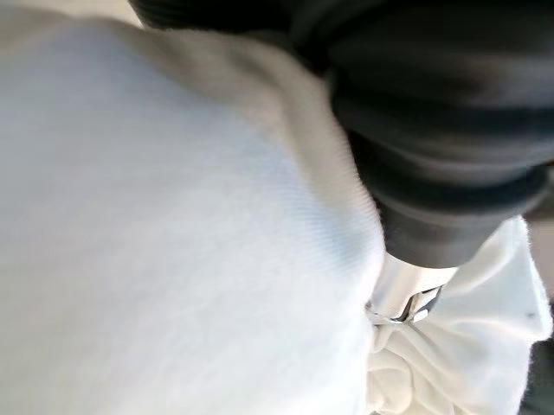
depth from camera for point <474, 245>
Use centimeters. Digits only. 7.0
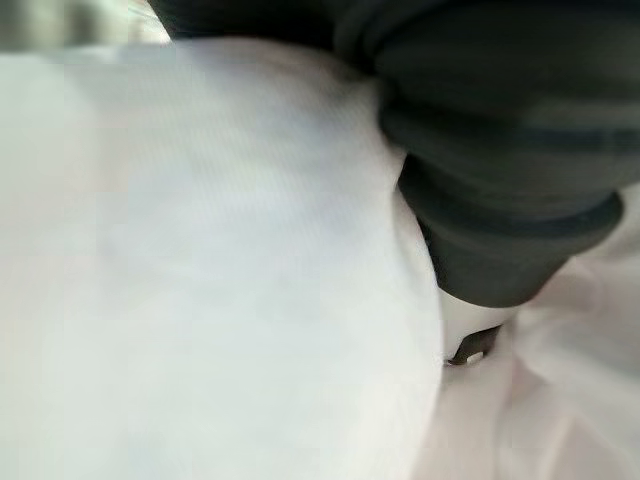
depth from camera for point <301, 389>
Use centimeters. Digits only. 8.4
